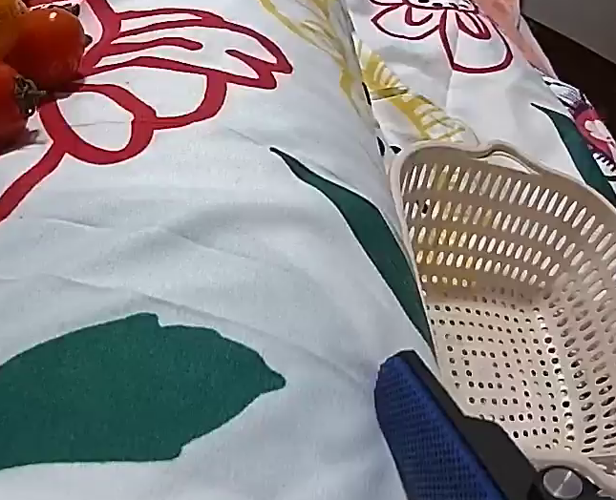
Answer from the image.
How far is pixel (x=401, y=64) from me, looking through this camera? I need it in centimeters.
44.6 cm or so.

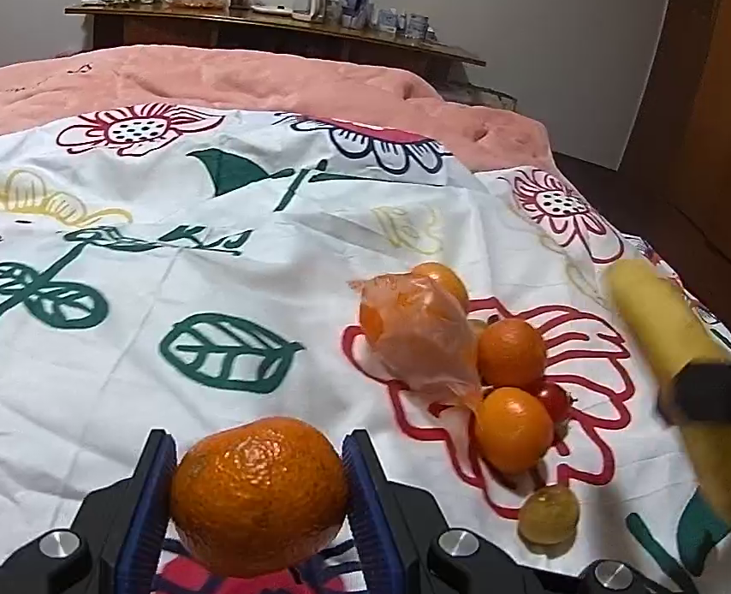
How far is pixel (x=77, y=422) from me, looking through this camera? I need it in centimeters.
15.0 cm or so.

